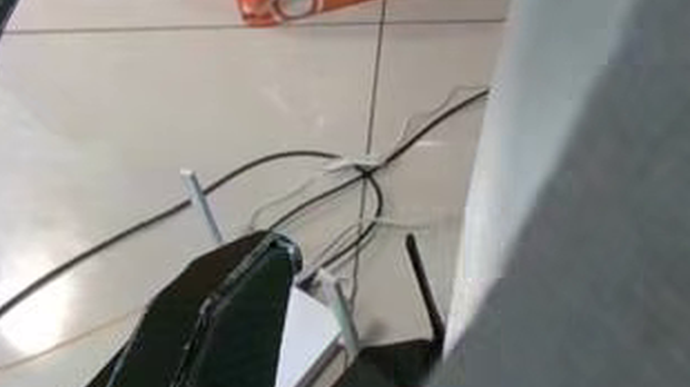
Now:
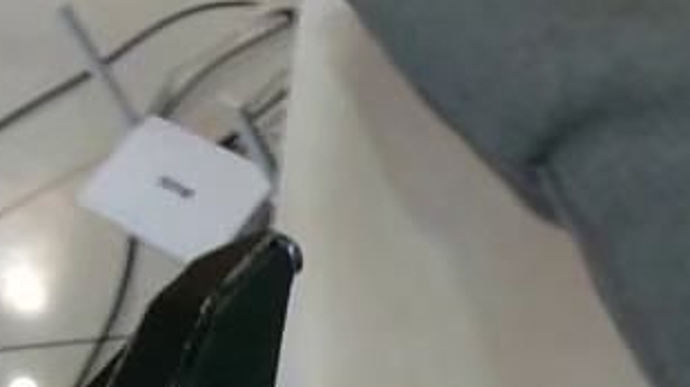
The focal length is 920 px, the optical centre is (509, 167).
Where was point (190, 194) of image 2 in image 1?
hidden
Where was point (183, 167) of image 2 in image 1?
hidden
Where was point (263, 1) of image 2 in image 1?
[340, 155]
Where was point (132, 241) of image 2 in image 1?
hidden
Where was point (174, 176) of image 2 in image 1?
hidden
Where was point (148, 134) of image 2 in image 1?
hidden
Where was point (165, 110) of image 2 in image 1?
hidden
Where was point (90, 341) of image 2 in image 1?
out of view
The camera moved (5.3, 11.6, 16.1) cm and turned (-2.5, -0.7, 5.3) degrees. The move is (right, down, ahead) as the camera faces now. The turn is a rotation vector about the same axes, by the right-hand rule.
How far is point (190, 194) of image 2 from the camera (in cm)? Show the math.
In image 1: hidden, so can't triangulate
Depth by eye ≈ 75.1 cm
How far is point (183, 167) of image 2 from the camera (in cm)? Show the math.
In image 1: hidden, so can't triangulate
Depth by eye ≈ 76.4 cm
